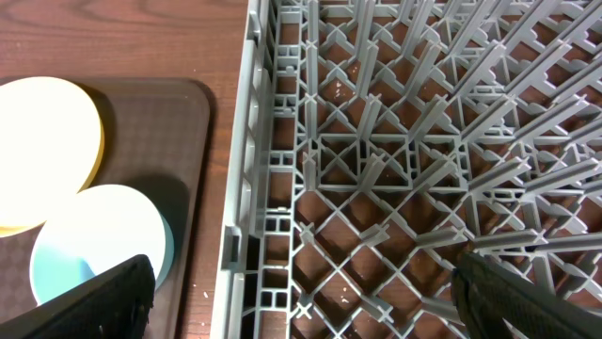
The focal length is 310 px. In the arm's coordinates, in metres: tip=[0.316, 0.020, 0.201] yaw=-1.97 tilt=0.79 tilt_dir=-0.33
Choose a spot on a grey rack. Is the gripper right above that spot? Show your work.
Grey rack: pixel (395, 160)
Where the gripper would land: (312, 281)
Offset right in the image ≈ 0.083 m
Offset up in the image ≈ 0.112 m
Image right, in the arm's axes = (cos(yaw), sin(yaw)) = (cos(-1.97), sin(-1.97)) = (-0.389, -0.921)
Image up, in the arm's axes = (-sin(yaw), cos(yaw)) = (0.921, -0.389)
Move = offset right * image right + offset up * image up = 0.083 * (-0.389, -0.921) + 0.112 * (0.921, -0.389) = (0.071, -0.120) m
Target = tip + move = (0.316, 0.020) + (0.071, -0.120) = (0.387, -0.100) m
Length of the move = sqrt(0.071^2 + (-0.120)^2) = 0.139 m
Lined up (within 0.02 m)? 0.139 >= 0.02, so no
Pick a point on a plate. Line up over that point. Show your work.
Plate: pixel (42, 141)
Where the gripper would land: (312, 281)
Offset right in the image ≈ -0.309 m
Offset up in the image ≈ 0.148 m
Image right, in the arm's axes = (cos(yaw), sin(yaw)) = (cos(-1.97), sin(-1.97)) = (-0.389, -0.921)
Image up, in the arm's axes = (-sin(yaw), cos(yaw)) = (0.921, -0.389)
Move = offset right * image right + offset up * image up = -0.309 * (-0.389, -0.921) + 0.148 * (0.921, -0.389) = (0.257, 0.227) m
Target = tip + move = (0.316, 0.020) + (0.257, 0.227) = (0.573, 0.247) m
Length of the move = sqrt(0.257^2 + 0.227^2) = 0.343 m
Lined up already (within 0.02 m)? 0.343 >= 0.02, so no
